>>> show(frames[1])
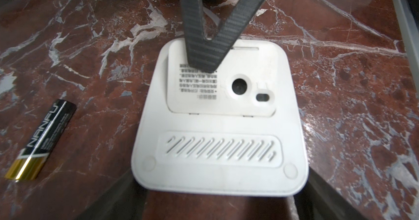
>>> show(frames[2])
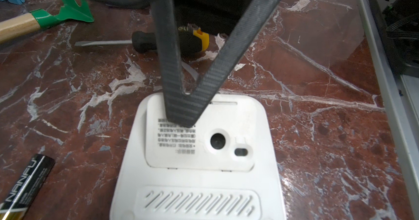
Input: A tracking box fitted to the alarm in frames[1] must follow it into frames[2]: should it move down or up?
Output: down
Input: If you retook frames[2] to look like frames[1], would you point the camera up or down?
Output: down
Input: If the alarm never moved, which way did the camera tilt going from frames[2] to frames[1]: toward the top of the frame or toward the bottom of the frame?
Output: toward the bottom of the frame
